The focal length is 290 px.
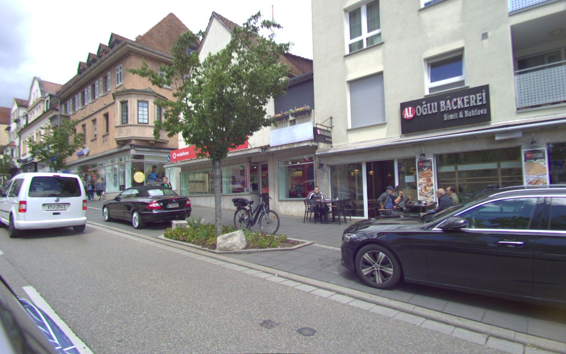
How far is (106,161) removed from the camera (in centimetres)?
2287

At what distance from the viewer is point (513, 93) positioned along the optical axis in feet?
25.7

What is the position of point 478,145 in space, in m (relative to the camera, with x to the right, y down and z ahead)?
(5.66, -0.83, 8.31)

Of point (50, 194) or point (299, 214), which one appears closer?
point (50, 194)

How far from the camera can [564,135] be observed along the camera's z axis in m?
7.19

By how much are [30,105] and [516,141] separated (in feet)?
169

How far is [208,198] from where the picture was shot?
16.7m

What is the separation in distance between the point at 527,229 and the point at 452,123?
4.93m

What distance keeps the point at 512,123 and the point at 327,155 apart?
564 centimetres

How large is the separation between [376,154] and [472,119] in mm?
2942

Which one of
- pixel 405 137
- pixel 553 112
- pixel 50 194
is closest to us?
pixel 553 112

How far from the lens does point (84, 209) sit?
829cm

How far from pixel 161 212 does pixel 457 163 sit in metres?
9.40

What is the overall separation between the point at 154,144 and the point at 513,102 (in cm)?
2012

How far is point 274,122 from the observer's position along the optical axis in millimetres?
8723

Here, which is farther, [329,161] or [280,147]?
[280,147]

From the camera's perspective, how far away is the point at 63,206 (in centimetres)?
790

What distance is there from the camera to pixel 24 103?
46.9 m

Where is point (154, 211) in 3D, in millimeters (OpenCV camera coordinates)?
(-3960, 1108, 9426)

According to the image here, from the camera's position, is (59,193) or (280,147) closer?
(59,193)

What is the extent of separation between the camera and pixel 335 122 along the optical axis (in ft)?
37.0

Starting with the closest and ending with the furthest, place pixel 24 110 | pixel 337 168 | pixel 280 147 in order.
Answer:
1. pixel 337 168
2. pixel 280 147
3. pixel 24 110

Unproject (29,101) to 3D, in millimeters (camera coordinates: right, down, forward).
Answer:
(-33155, -9632, 39158)
